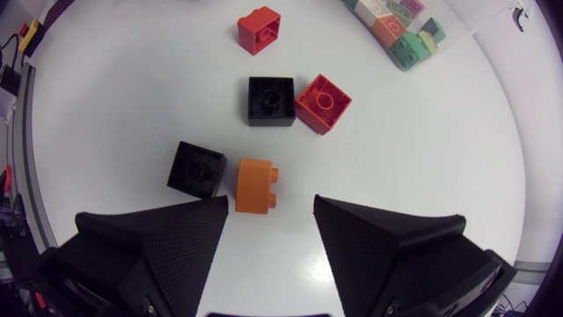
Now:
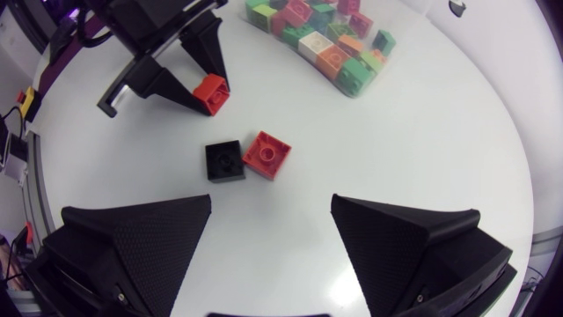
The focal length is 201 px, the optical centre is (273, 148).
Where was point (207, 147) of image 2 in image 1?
[251, 79]
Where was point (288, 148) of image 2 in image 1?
[349, 100]
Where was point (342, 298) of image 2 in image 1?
hidden
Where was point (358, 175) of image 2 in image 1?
[403, 149]
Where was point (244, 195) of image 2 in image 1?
[285, 147]
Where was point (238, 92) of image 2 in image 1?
[288, 33]
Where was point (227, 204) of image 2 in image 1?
[262, 154]
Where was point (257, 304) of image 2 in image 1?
[277, 282]
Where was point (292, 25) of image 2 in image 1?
out of view
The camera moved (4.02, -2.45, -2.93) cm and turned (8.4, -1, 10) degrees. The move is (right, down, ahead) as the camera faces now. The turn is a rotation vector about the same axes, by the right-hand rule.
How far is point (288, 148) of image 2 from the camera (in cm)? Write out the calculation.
Same point in image 1: (349, 100)
Lens distortion: small
With the camera's turn undone = (349, 100) rotated by (-8.4, 1, -10) degrees = (344, 118)
Shift in x = 344 − 288 = 56 px
Pixels from centre = 344 − 273 = 71 px
Depth = (focal length × move right − pixels from centre × move ahead) / shift = (201 × 4.02 − 71 × (-2.93)) / 56 = (808.02 − (-208.03)) / 56 = 1016.05 / 56 = 18.1 cm
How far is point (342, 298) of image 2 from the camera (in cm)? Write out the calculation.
Same point in image 1: hidden, so can't triangulate
Depth by eye ≈ 14.4 cm
